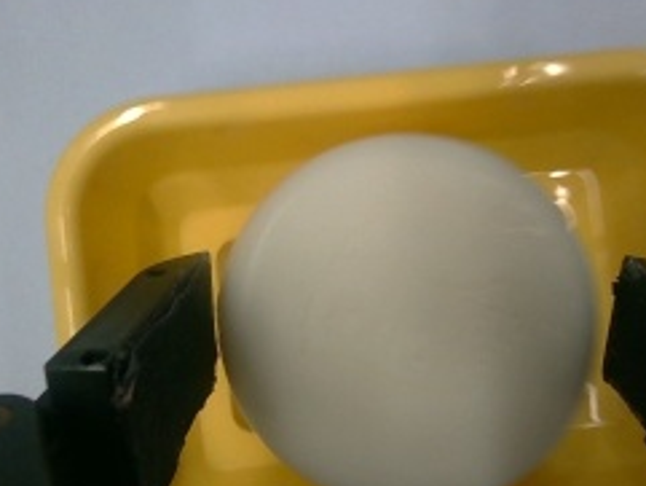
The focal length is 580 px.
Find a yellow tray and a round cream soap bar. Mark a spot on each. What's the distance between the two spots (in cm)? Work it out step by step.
Yellow tray: at (612, 122), depth ≈ 11.5 cm
Round cream soap bar: at (406, 299), depth ≈ 9.1 cm
Gap in the image plane ≈ 5.5 cm
Depth gap = 11.5 − 9.1 = 2.4 cm
Straight-line distance = √(gap in the image plane² + depth gap²) = √(5.5² + 2.4²) = 6.0 cm
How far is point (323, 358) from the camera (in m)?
0.091
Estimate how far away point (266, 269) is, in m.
0.092
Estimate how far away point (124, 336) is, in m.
0.067
